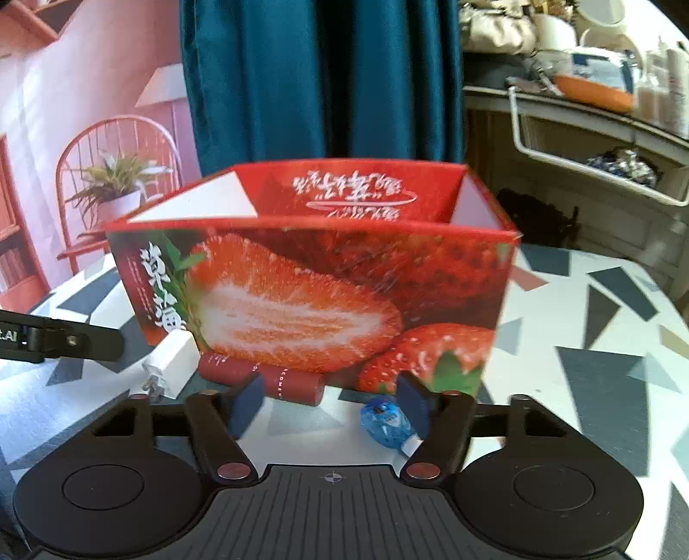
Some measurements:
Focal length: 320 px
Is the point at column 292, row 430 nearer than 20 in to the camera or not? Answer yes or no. yes
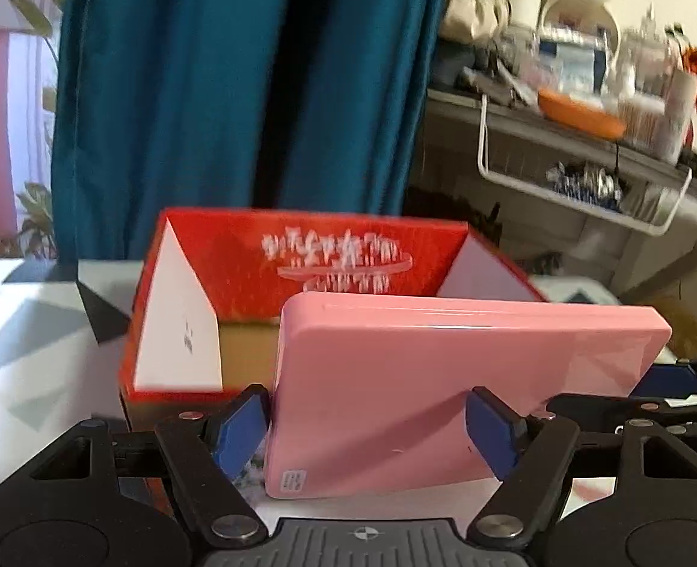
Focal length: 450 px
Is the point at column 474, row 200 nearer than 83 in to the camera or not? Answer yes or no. yes
